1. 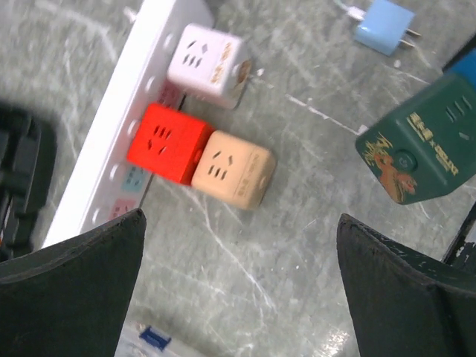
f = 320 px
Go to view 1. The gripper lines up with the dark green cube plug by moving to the right.
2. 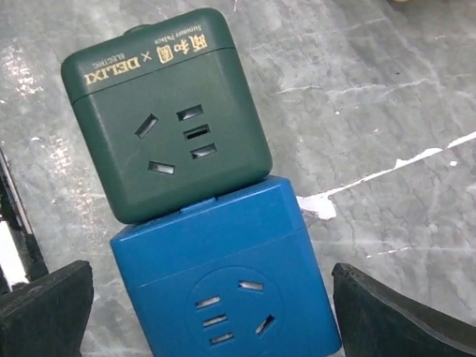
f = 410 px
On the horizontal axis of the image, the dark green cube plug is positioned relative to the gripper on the left.
